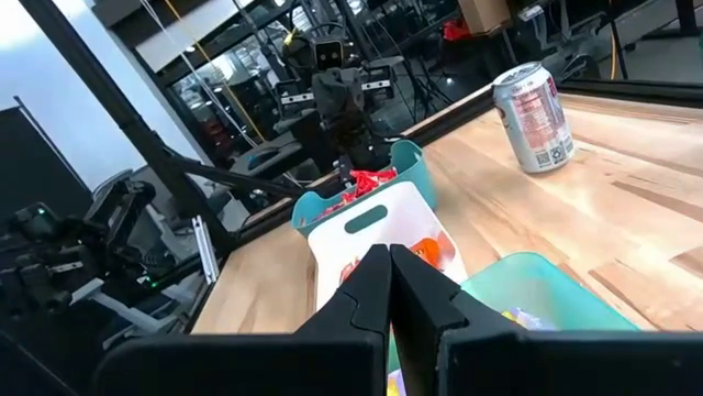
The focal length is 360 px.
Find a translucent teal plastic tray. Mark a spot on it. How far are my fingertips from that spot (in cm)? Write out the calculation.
Where the fingertips would meet: at (393, 259), depth: about 10.9 cm
Translucent teal plastic tray: at (523, 284), depth: about 24.3 cm
Forward = object depth - fingertip depth = 24.3 - 10.9 = 13.4 cm
Right of the fingertips: about 10.2 cm
Down from the fingertips: about 4.0 cm
Distance = sqrt(forward^2 + right^2 + down^2) = sqrt(13.4^2 + 10.2^2 + 4.0^2) = 17.3 cm
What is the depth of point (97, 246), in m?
0.730
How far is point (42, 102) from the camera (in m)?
2.322
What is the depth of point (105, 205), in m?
0.813
